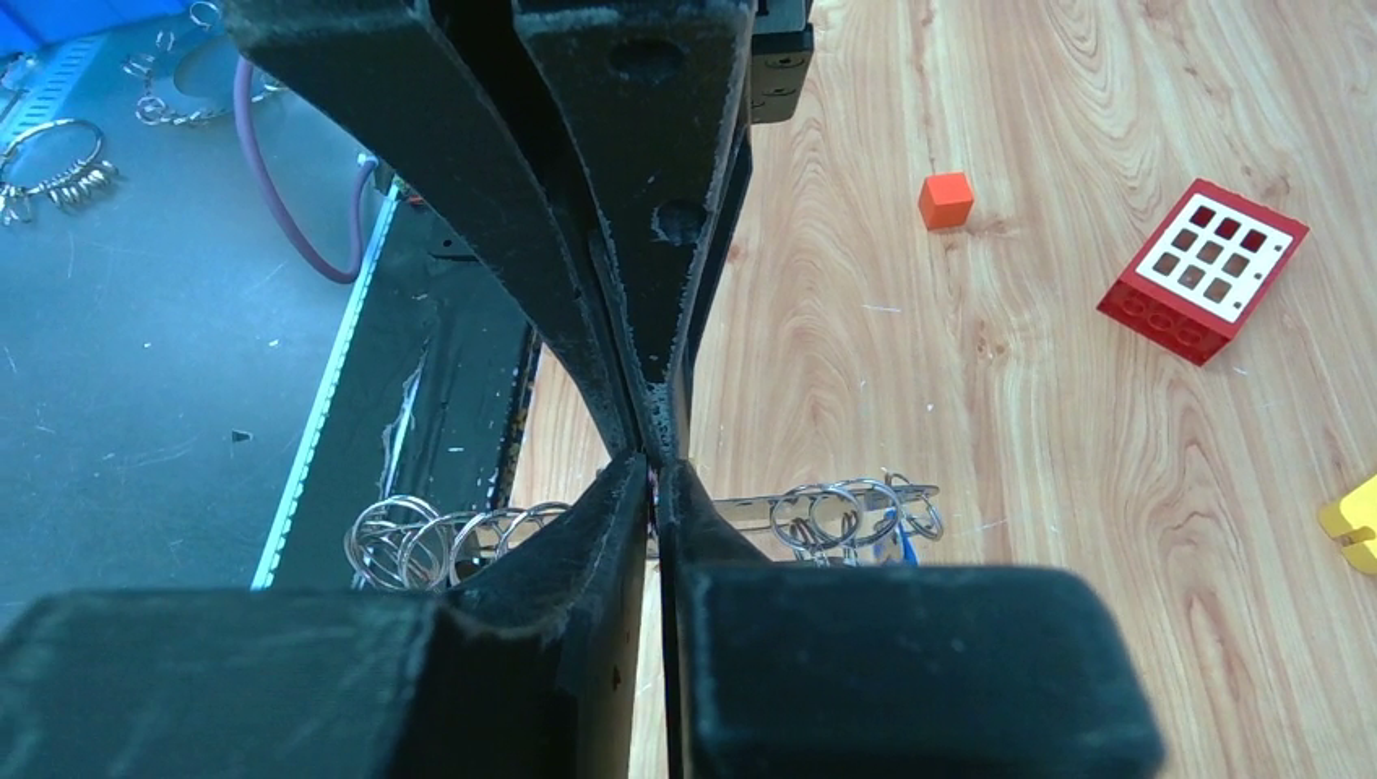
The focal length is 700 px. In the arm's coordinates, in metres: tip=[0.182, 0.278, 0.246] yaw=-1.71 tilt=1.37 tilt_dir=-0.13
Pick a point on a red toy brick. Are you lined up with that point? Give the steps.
Red toy brick: pixel (1192, 284)
Going straight down, the gripper lands at: (653, 469)
Offset right in the image ≈ 0.277 m
Offset up in the image ≈ 0.175 m
Image right, in the arm's axes = (cos(yaw), sin(yaw)) = (cos(-1.71), sin(-1.71)) = (-0.139, -0.990)
Image up, in the arm's axes = (-sin(yaw), cos(yaw)) = (0.990, -0.139)
Move = offset right * image right + offset up * image up = 0.277 * (-0.139, -0.990) + 0.175 * (0.990, -0.139) = (0.135, -0.299) m
New position = tip + move = (0.182, 0.278) + (0.135, -0.299) = (0.317, -0.021) m
Length of the move = sqrt(0.135^2 + (-0.299)^2) = 0.328 m
Lined up (within 0.02 m)? 0.328 >= 0.02, so no
